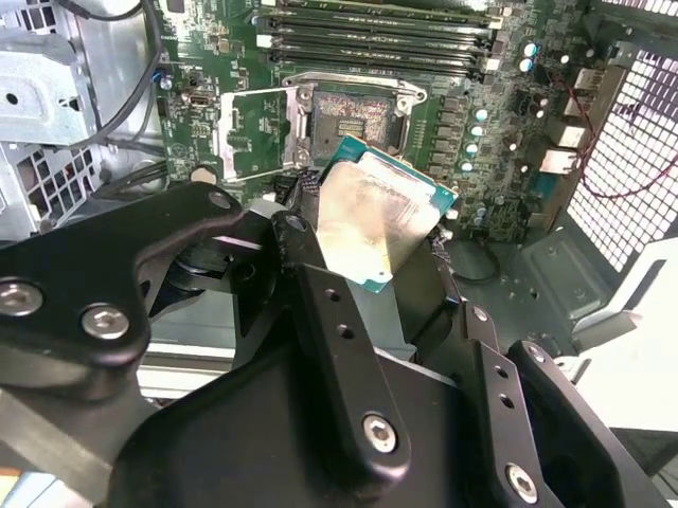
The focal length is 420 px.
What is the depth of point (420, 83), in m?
0.292
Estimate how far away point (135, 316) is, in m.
0.066
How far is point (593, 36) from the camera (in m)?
0.272
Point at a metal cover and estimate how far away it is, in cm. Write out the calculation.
Position in the image: (46, 105)
Opposite edges: (48, 34), (48, 143)
Size in the image = 143 - 34 = 109 px
Real size ≈ 5.8 cm
Distance from the camera = focal length × real size / size in the image = 420 × 5.8 / 109 = 22.3 cm
